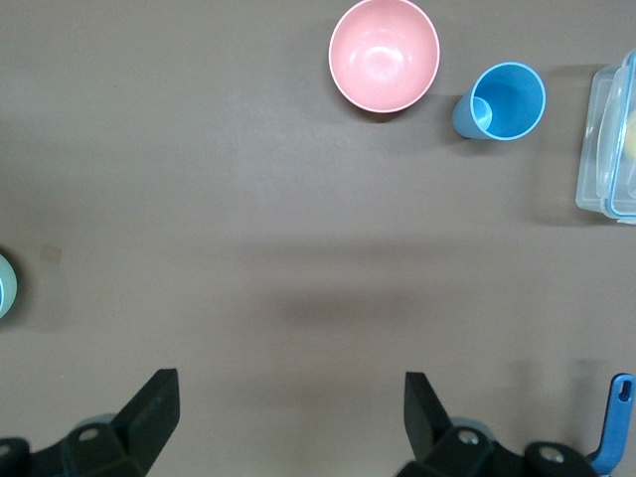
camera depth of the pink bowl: 50.2 centimetres
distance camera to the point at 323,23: 51.0 centimetres
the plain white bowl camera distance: plain white bowl not visible
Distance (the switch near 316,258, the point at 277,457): switch not found
